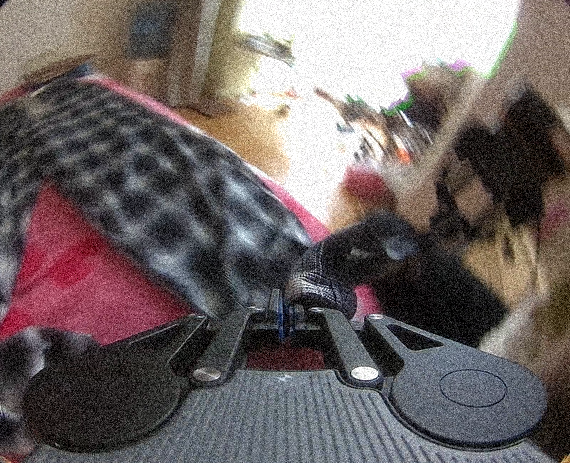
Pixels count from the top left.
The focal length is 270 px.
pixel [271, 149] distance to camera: 60.9 inches
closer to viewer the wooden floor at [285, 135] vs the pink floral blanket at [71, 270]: the pink floral blanket
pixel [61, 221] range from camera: 8.9 inches
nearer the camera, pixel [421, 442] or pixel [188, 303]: pixel [421, 442]
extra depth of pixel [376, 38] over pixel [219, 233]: 64.0 inches
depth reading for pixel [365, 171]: 59.1 inches
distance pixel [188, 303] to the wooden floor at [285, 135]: 67.1 inches
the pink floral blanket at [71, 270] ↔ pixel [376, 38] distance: 108.9 inches
